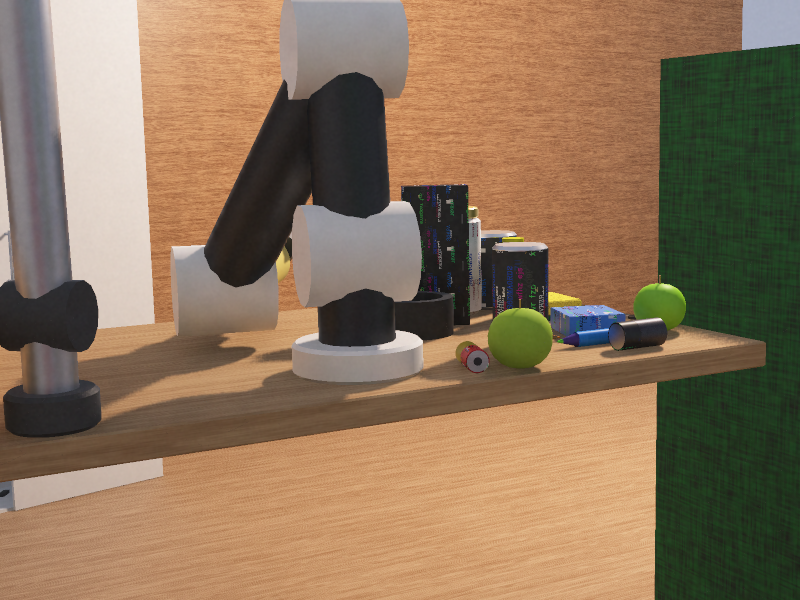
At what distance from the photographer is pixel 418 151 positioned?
4.709 m

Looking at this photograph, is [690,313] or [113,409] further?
[690,313]

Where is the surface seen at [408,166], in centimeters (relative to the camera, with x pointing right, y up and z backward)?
(3.6, 56.6, -468.1)

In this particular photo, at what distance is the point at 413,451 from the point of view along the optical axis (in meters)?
3.432

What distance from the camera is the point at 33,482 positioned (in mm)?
2978

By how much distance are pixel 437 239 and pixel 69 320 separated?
615 millimetres

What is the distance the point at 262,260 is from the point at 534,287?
1.035 ft

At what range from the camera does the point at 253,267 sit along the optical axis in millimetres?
1274

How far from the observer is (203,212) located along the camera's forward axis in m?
4.068

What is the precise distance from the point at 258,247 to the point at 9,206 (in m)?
0.359

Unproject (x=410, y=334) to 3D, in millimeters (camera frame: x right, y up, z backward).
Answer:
(12, -38, -1212)

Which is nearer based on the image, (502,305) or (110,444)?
(110,444)

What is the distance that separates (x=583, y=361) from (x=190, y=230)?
9.847 ft

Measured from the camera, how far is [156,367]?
1.240 m

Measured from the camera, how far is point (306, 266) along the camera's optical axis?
3.721 ft

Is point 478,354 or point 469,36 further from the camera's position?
point 469,36

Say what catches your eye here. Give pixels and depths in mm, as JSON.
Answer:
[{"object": "battery", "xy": [637, 334], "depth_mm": 1265}]

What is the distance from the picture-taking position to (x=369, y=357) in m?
1.122
